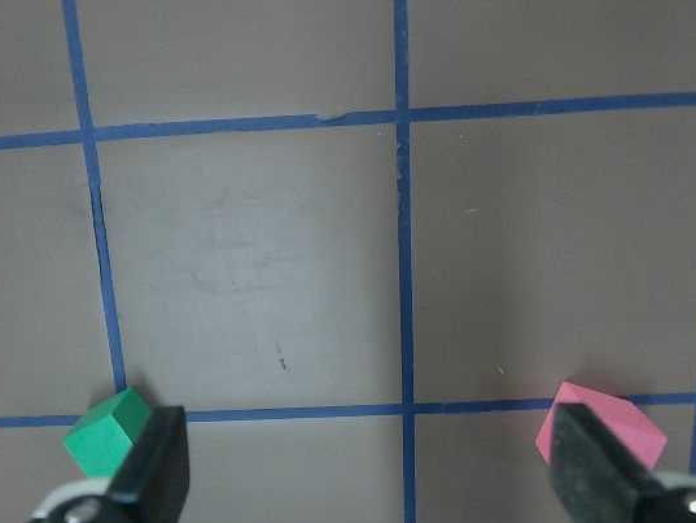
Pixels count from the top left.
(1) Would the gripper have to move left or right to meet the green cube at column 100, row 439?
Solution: left
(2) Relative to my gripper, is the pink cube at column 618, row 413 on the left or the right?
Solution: right
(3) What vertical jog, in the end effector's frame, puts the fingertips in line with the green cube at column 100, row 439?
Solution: down: 15.1 centimeters
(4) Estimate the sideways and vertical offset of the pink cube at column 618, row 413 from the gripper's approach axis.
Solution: right: 20.4 centimeters; down: 13.1 centimeters
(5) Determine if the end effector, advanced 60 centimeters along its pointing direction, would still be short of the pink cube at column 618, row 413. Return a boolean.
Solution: false
